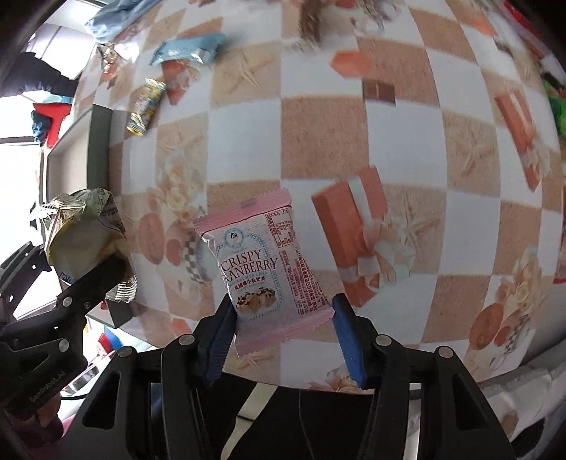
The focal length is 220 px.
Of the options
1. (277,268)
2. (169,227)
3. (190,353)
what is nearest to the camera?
(190,353)

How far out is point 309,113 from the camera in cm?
15.5

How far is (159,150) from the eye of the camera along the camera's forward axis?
196 mm

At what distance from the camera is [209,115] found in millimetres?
175

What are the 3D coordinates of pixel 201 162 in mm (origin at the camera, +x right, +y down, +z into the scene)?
(-78, -71, 186)

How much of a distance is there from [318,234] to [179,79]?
23.1 cm

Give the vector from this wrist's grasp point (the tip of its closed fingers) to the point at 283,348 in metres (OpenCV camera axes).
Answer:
(-0.001, 0.075, 0.068)

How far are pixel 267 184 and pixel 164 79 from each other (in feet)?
0.652

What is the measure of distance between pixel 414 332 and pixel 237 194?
209mm

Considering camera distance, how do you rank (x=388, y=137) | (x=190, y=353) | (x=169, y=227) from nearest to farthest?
(x=190, y=353)
(x=388, y=137)
(x=169, y=227)

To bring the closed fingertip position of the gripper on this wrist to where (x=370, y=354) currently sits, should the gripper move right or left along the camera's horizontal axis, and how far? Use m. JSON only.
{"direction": "right", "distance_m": 0.032}

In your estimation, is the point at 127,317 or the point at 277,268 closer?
the point at 277,268

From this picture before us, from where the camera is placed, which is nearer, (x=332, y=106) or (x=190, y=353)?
(x=190, y=353)

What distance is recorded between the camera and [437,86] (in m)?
0.118

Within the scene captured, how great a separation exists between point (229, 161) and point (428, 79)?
0.656 feet

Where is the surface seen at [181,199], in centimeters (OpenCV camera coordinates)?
(-10.2, -3.8, 19.8)

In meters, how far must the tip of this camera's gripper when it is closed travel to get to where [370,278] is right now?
0.081

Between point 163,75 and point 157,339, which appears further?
point 157,339

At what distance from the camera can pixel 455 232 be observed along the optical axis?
0.457 feet

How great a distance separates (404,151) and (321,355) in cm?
20.0

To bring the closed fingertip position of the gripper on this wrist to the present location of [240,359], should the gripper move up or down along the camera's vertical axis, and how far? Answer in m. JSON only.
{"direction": "down", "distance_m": 0.102}

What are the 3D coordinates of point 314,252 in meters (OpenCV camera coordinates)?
(0.026, 0.012, 0.174)

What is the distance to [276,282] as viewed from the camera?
102 millimetres

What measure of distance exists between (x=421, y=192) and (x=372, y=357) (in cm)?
13.5

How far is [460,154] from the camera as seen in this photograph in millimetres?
126

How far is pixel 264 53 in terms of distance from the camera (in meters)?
0.151

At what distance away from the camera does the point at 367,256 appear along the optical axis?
16.4 centimetres
